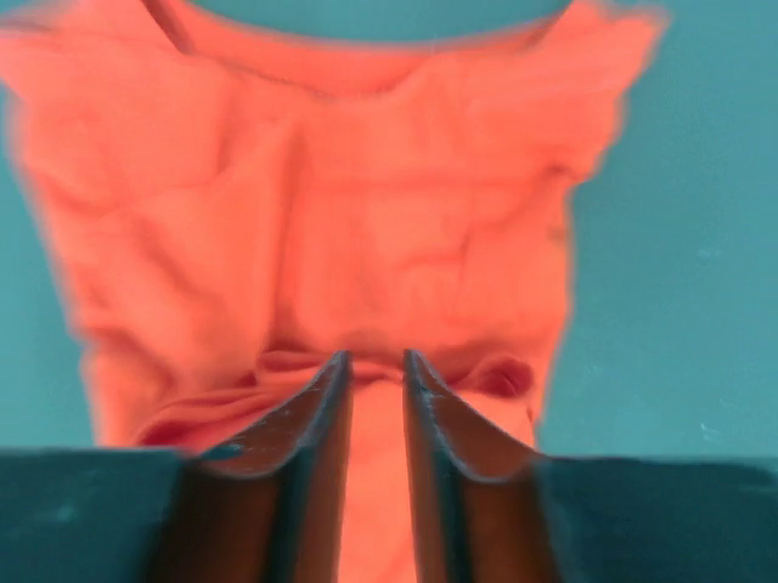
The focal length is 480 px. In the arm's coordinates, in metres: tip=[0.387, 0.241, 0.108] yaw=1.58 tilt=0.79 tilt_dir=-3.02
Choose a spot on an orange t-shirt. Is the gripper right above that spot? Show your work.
Orange t-shirt: at (263, 201)
Where the gripper would land: (395, 328)
Offset right in the image ≈ -0.058 m
Offset up in the image ≈ 0.055 m
Image right, in the arm's axes = (cos(yaw), sin(yaw)) = (cos(1.58), sin(1.58)) = (-0.009, 1.000)
Image up, in the arm's axes = (-sin(yaw), cos(yaw)) = (-1.000, -0.009)
Move = offset right × image right + offset up × image up = -0.058 × (-0.009, 1.000) + 0.055 × (-1.000, -0.009) = (-0.054, -0.058) m
Target = tip + move = (0.387, 0.241) + (-0.054, -0.058) = (0.333, 0.183) m
Distance to move = √((-0.054)² + (-0.058)²) = 0.079 m
Lined up (within 0.02 m)? 0.079 ≥ 0.02, so no
